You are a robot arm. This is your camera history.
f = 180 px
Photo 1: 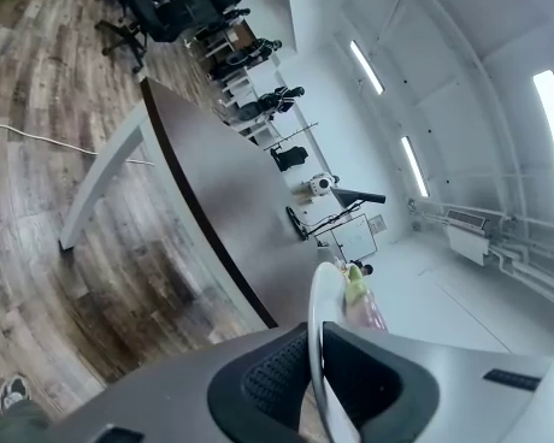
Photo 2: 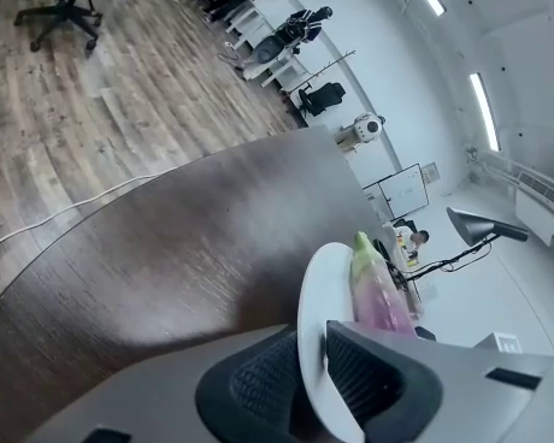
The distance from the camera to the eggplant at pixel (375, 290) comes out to 0.13 metres.
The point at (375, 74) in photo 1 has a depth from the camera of 2.51 metres.
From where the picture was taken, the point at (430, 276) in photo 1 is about 2.47 metres away.
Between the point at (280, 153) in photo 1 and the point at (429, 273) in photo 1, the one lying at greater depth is the point at (280, 153) in photo 1.
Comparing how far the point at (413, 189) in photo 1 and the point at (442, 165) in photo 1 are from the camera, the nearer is the point at (442, 165) in photo 1.
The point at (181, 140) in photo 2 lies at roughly 1.11 metres from the camera.
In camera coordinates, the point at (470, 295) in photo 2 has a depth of 1.49 metres.
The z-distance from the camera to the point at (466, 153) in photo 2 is 2.54 metres.
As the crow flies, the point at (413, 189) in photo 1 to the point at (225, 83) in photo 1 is 5.35 metres.
